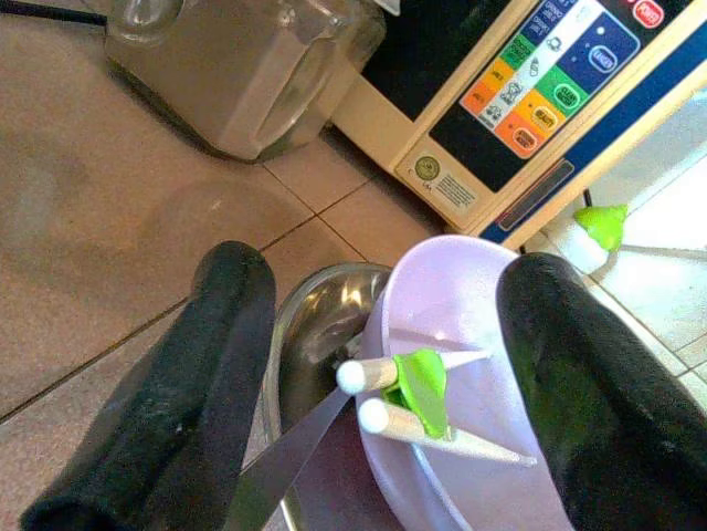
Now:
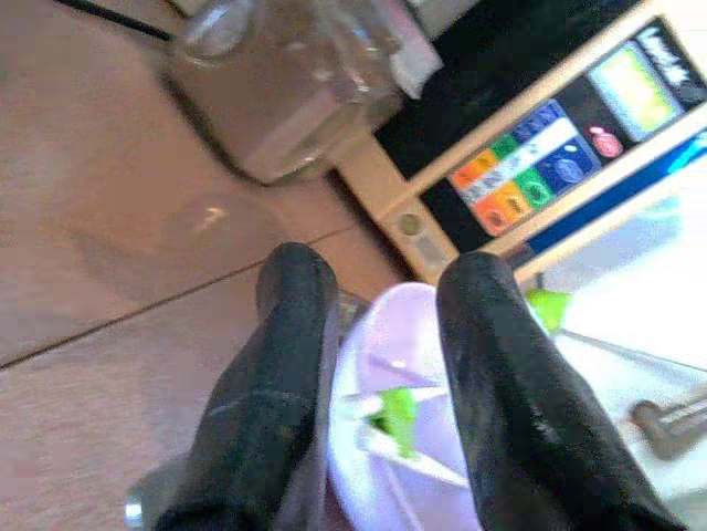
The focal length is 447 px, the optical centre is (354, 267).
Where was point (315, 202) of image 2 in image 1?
[317, 168]
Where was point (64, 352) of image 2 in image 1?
[22, 417]
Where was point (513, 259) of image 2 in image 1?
[552, 180]
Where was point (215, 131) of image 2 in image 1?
[181, 113]
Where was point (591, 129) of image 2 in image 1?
out of view
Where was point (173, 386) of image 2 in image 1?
hidden
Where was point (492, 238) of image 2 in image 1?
[523, 162]
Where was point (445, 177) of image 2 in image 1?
[457, 104]
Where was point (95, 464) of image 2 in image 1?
out of view
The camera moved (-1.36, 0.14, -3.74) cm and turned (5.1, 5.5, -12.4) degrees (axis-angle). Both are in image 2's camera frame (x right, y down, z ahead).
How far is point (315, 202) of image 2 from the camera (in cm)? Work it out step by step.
Same point in image 1: (317, 168)
Lens distortion: small
Corrected for the turn = (317, 168) rotated by (-5.1, -5.5, 12.4) degrees = (292, 198)
Disparity in x = 292 - 315 = -23 px
Pixels from centre = 292 - 354 = -62 px
Depth = (focal length × move right - pixels from centre × move ahead) / disparity = (447 × (-1.36) - (-62) × (-3.74)) / (-23) = (-607.92 - 231.88) / (-23) = -839.8 / (-23) = 36.5 cm
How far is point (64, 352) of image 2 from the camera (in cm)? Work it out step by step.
Same point in image 1: (22, 417)
Lens distortion: small
Corrected for the turn = (22, 417) rotated by (-5.1, -5.5, 12.4) degrees = (-94, 388)
Disparity in x = -94 - 64 = -158 px
Pixels from centre = -94 - 354 = -448 px
Depth = (focal length × move right - pixels from centre × move ahead) / disparity = (447 × (-1.36) - (-448) × (-3.74)) / (-158) = (-607.92 - 1675.52) / (-158) = -2283.44 / (-158) = 14.5 cm
